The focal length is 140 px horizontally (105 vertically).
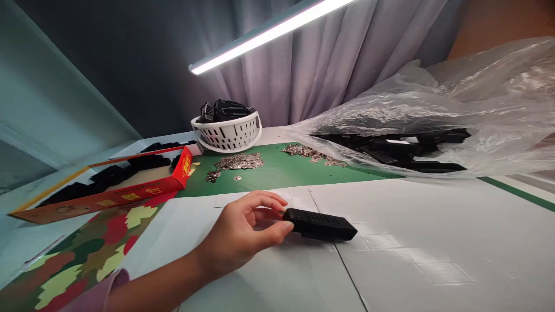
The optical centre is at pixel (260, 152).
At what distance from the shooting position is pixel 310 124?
0.346 metres

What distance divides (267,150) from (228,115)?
0.150 meters

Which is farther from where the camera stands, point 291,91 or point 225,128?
point 291,91

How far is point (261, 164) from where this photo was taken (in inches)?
12.02

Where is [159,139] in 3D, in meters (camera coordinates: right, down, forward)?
(-0.371, -0.064, 0.495)

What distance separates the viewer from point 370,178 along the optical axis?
0.747 feet

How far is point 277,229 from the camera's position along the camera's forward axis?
0.390 feet

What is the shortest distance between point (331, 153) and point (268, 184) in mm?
157

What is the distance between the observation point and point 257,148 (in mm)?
387

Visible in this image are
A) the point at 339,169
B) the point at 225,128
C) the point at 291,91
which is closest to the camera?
the point at 339,169

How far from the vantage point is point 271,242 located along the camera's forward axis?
0.112 m

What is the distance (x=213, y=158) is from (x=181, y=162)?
0.083m

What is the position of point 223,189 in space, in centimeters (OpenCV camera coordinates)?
(-6.8, 8.8, 24.8)

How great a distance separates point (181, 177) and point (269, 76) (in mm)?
431

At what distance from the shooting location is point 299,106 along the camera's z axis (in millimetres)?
480

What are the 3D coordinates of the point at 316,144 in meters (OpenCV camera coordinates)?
(0.123, -0.026, 0.302)

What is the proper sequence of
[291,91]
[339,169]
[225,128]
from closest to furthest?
1. [339,169]
2. [225,128]
3. [291,91]

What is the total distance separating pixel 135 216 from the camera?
0.711ft

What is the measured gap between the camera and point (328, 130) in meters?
0.310

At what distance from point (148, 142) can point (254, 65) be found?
476 mm

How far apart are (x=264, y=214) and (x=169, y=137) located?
507 mm
